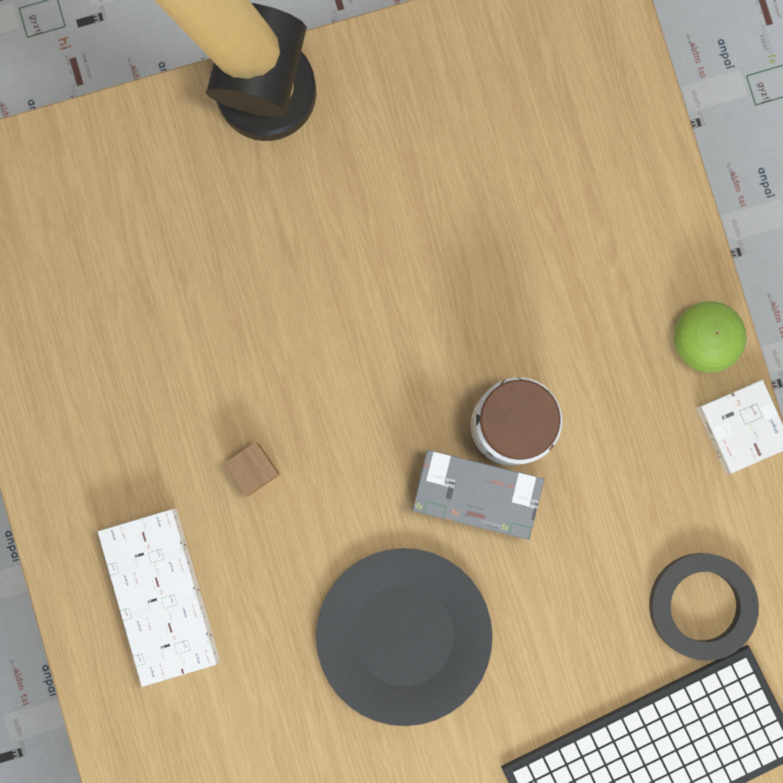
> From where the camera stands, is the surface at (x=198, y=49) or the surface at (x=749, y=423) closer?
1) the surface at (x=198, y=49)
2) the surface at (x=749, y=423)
2)
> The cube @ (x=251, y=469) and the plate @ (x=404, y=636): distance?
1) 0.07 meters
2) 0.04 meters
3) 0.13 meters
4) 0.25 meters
4)
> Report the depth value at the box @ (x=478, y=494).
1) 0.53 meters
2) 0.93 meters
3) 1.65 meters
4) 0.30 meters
3)
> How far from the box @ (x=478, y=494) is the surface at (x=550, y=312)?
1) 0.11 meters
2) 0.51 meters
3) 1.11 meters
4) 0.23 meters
4)
